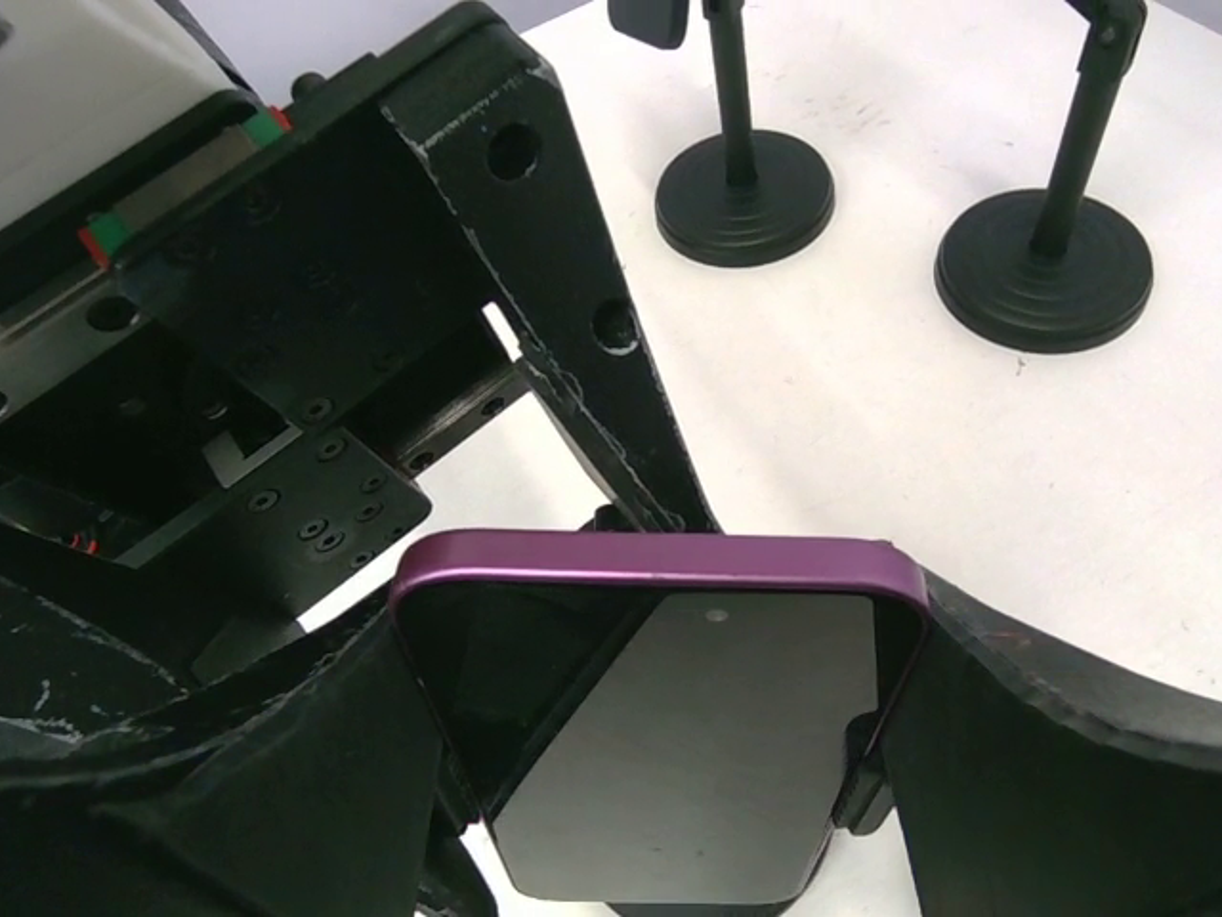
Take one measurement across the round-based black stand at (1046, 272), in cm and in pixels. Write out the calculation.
True span ≈ 10.9 cm
Edge pixels: (938, 252), (1148, 292)
Apparent span = sqrt((1148 - 938)^2 + (292 - 252)^2) = 214 px
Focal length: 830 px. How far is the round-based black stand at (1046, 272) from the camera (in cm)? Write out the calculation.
Distance = focal length * true span / apparent span = 830 * 10.9 / 214 = 42.3 cm
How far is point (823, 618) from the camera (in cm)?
10.9
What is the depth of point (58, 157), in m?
0.10
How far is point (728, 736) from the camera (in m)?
0.13
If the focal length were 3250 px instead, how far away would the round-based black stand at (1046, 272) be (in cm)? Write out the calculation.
Distance = focal length * true span / apparent span = 3250 * 10.9 / 214 = 165.5 cm
